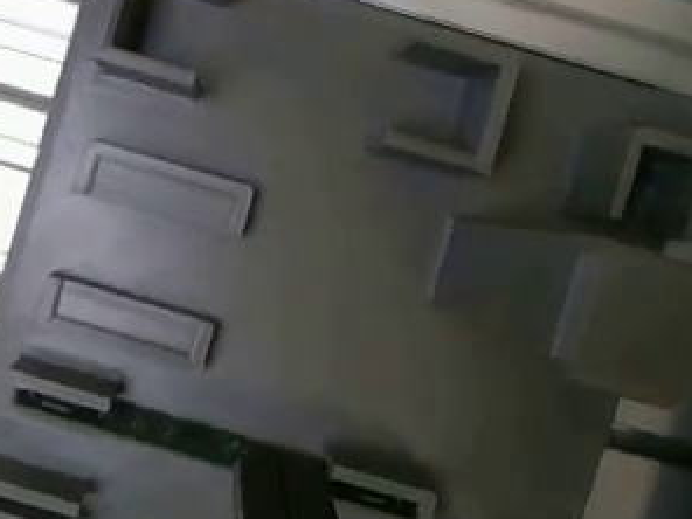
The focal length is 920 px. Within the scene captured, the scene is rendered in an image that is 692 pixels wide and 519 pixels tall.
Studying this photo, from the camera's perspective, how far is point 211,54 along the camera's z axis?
0.308 m

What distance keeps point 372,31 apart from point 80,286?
0.132 metres

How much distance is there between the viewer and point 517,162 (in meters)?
0.325

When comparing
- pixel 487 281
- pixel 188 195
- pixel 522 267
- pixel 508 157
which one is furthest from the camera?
pixel 508 157

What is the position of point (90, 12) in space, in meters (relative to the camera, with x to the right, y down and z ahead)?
(-0.088, -0.085, 0.304)

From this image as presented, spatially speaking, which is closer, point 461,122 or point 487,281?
point 487,281

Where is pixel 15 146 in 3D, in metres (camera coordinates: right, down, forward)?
(-0.117, -0.040, 0.312)

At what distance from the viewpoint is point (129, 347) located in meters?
0.305

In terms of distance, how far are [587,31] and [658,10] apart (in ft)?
0.086

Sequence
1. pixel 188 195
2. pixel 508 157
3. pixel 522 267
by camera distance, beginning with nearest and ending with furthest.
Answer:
pixel 522 267, pixel 188 195, pixel 508 157

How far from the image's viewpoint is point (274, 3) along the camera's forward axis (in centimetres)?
31.1

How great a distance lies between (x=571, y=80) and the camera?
0.327m

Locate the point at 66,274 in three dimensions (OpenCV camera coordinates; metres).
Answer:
(-0.095, 0.005, 0.306)

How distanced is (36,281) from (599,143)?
0.194 meters

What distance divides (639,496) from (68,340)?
210mm

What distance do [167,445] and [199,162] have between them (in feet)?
0.309

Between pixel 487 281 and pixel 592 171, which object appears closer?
pixel 487 281

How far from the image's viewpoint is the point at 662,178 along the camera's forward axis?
1.015ft

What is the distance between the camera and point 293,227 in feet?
1.035

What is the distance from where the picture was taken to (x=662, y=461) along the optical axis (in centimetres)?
35.2

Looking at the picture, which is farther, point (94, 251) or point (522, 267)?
point (94, 251)

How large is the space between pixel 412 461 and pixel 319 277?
0.072m

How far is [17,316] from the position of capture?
1.004 ft
